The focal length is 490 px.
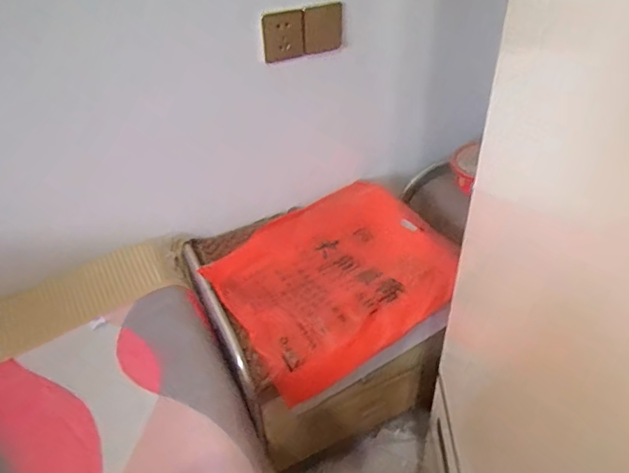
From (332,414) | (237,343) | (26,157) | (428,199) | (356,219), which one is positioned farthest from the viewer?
(428,199)

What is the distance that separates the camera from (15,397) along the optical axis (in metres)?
0.755

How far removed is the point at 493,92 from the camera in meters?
0.516

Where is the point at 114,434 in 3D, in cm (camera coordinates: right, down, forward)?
(-29.5, 29.2, 72.2)

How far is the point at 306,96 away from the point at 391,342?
562 mm

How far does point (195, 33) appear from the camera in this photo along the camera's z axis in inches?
31.54

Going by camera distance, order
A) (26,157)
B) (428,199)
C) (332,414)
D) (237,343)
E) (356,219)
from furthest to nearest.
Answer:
(428,199) → (356,219) → (332,414) → (237,343) → (26,157)

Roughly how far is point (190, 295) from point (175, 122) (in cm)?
31.2

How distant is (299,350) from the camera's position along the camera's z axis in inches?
33.90

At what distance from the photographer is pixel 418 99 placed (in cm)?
120.1

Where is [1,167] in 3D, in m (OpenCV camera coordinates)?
(-0.390, -0.086, 0.606)

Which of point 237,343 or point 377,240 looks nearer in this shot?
point 237,343

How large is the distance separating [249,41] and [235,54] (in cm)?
4.3

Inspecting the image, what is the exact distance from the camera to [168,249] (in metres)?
1.031

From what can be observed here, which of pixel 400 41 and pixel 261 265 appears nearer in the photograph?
pixel 261 265

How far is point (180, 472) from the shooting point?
629 mm

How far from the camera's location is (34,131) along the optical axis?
22.56 inches

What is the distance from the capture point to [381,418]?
108.4 centimetres

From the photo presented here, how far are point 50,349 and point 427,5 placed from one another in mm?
1044

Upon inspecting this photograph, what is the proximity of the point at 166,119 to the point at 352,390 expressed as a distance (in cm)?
60.4

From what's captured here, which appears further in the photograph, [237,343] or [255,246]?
[255,246]

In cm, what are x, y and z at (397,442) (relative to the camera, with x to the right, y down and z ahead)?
(18.8, 46.7, 110.6)

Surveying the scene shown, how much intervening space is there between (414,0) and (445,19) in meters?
0.085
